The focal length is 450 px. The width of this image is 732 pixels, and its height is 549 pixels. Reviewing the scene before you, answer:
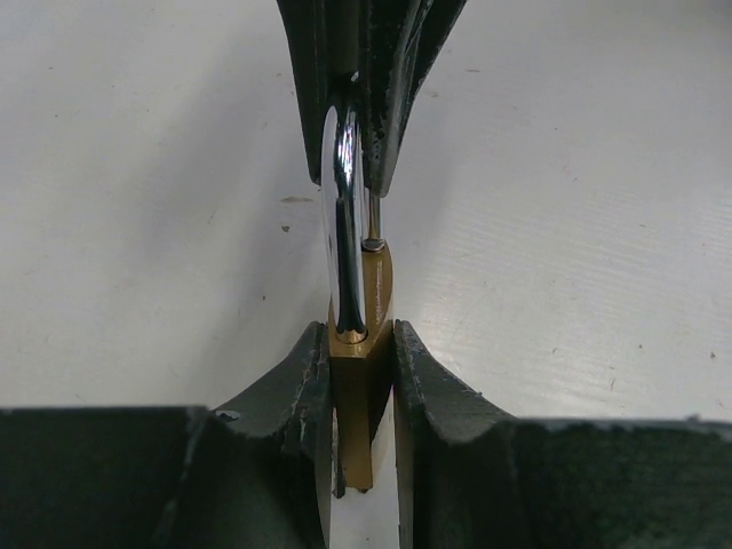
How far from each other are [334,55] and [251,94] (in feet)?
0.552

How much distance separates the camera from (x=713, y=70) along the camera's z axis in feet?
0.825

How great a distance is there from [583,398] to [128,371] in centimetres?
18.4

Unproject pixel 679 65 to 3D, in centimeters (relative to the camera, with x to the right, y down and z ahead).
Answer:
(17.9, -12.2, 25.3)

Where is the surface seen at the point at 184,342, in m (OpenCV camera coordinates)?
(-0.076, 0.027, 0.187)

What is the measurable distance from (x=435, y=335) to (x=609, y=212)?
0.106 meters

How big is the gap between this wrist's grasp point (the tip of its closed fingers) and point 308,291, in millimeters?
55

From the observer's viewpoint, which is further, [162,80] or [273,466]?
[162,80]

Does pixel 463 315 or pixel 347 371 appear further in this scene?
pixel 463 315

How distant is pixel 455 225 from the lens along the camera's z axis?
0.690 feet

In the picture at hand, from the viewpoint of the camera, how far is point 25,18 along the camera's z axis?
0.895 ft

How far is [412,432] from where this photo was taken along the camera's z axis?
0.248ft

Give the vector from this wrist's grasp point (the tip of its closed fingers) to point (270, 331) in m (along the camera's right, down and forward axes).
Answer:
(-0.041, 0.004, 0.040)

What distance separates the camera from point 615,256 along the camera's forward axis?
0.665ft

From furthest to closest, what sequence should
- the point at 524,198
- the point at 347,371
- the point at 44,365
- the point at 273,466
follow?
the point at 524,198
the point at 44,365
the point at 347,371
the point at 273,466

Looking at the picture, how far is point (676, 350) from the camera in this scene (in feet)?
0.606

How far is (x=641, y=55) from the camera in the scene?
25.7cm

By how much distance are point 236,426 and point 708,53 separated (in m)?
0.327

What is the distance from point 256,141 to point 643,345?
0.671ft

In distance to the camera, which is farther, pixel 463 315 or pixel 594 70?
pixel 594 70

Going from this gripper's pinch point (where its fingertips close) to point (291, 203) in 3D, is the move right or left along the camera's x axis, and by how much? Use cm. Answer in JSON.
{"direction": "left", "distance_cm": 3.6}

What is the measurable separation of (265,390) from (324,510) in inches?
1.19

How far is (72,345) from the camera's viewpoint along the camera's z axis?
0.187m

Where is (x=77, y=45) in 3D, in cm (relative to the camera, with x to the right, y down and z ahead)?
(-17.2, -13.9, 26.3)

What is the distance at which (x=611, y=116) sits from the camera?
0.238 metres

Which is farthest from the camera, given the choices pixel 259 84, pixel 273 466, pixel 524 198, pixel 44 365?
pixel 259 84

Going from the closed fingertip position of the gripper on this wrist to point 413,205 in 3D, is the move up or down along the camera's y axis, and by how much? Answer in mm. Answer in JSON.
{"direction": "up", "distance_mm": 53}
